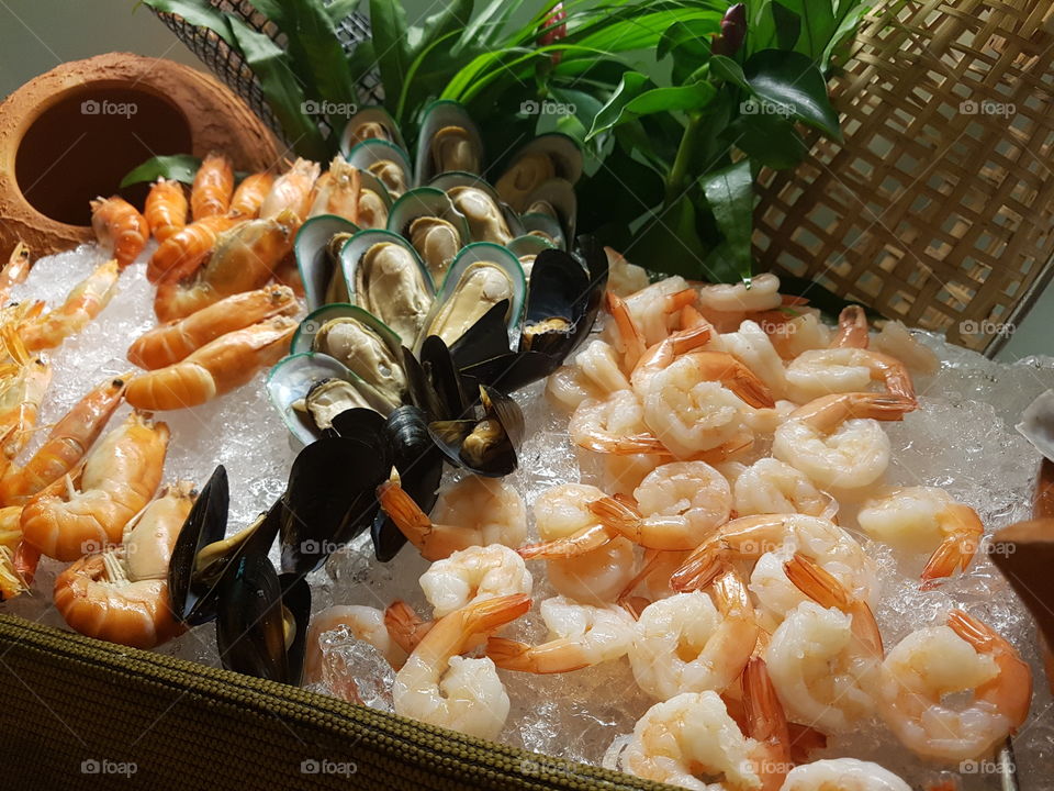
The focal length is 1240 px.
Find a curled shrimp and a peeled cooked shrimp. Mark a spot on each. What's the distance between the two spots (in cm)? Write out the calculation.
Curled shrimp: pixel (773, 556), depth ≈ 45.8 cm
Peeled cooked shrimp: pixel (825, 653), depth ≈ 42.0 cm
Offset in the image plane ≈ 3.0 cm
Depth offset = 45.8 - 42.0 = 3.8 cm
Total distance = √(offset in the image plane² + depth offset²) = √(3.0² + 3.8²) = 4.8 cm
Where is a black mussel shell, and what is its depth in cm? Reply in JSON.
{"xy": [189, 548], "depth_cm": 46.8}
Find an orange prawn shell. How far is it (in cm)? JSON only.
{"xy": [114, 606], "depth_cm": 47.6}
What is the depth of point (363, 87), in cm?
83.6
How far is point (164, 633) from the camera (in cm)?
48.2
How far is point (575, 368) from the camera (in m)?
0.584
